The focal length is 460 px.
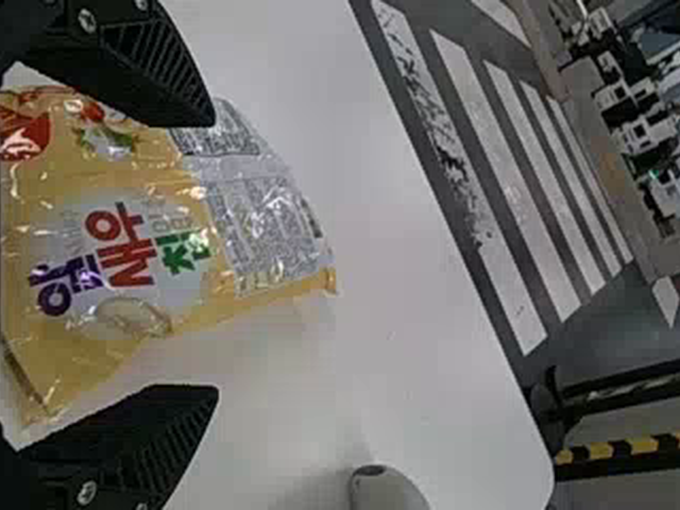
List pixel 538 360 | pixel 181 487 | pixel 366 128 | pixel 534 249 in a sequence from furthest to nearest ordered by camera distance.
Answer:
pixel 534 249 → pixel 538 360 → pixel 366 128 → pixel 181 487

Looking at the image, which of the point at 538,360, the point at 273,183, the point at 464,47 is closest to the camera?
the point at 273,183

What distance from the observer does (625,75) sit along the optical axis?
8.16 metres

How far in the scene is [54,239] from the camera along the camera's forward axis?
23.3cm

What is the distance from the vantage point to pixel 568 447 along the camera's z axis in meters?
2.13

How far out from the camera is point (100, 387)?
27.4 centimetres

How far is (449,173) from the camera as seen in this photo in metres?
2.53

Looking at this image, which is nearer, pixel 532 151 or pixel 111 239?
pixel 111 239

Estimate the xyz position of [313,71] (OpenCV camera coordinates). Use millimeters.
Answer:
(-31, -222, 561)

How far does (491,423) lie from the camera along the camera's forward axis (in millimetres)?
525

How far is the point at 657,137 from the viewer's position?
782.1 cm

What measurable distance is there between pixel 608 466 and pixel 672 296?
6784 mm

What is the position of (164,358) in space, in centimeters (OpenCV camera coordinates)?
(-11.0, 6.5, 30.5)

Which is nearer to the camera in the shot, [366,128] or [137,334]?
[137,334]

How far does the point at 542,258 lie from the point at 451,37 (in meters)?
1.88

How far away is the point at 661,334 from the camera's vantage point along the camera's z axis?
491.7 centimetres

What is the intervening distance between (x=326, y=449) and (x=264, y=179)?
0.688 ft

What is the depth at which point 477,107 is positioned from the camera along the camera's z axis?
332.1 centimetres

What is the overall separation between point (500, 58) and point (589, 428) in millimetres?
3637

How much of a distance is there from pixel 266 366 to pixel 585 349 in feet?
10.56

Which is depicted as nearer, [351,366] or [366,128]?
[351,366]

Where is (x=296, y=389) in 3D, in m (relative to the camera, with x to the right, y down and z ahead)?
(-0.033, 0.104, 0.362)

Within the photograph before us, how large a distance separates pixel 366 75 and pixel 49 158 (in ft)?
1.59
